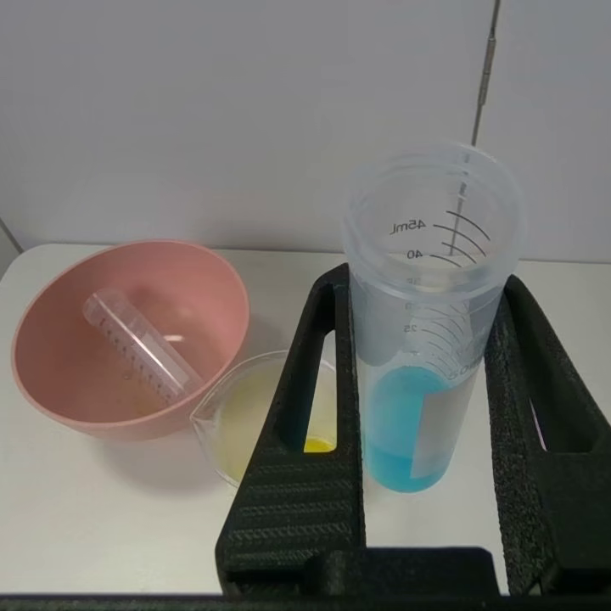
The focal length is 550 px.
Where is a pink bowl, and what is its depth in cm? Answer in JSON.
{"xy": [181, 283], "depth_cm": 41.9}
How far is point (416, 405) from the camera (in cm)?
12.4
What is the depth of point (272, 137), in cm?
40.2
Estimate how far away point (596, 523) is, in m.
0.07
